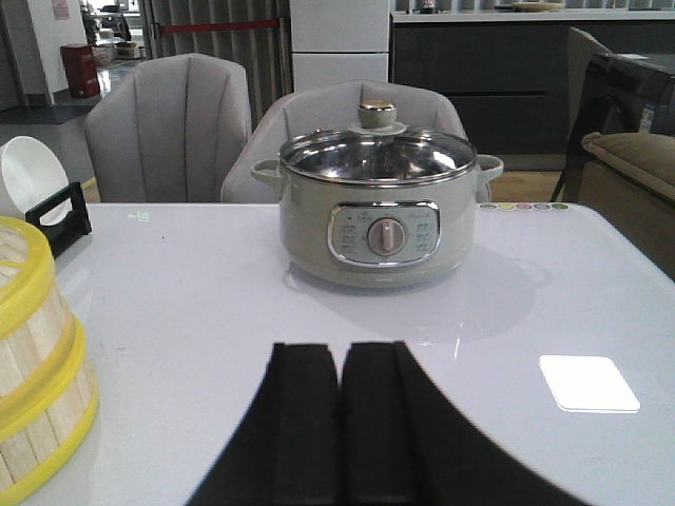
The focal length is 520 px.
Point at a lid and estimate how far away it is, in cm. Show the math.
Pixel: (450, 160)
Edge pixels: (282, 161), (475, 152)
Size in the image = √((475 − 282)² + (161 − 152)²) = 193 px
Physical size ≈ 22.6 cm
Distance = focal length × physical size ÷ size in the image = 520 × 22.6 ÷ 193 = 60.9 cm
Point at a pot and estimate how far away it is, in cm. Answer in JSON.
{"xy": [378, 206], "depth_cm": 53.5}
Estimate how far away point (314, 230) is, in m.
0.572
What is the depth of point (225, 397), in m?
0.454
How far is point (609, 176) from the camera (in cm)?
148.3
